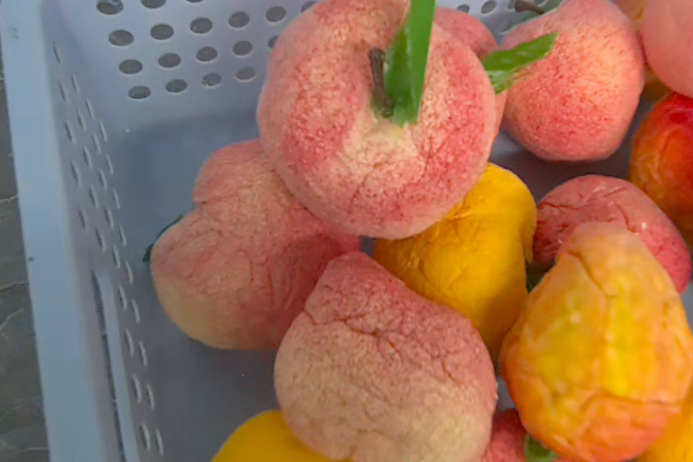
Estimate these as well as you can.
<question>Which vertical direction in the image is the cracked pink peach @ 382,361 from the basket @ 134,35? Answer up or down. Answer in JSON.</question>
<answer>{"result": "down"}</answer>
<question>Quick one: in the image, is the basket @ 134,35 right of the cracked pink peach or left of it? Answer in JSON.</question>
<answer>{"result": "left"}</answer>
<question>Is the cracked pink peach narrow enough to be grasped by fingers that can open only to 3.4 in? Answer in JSON.</question>
<answer>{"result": true}</answer>
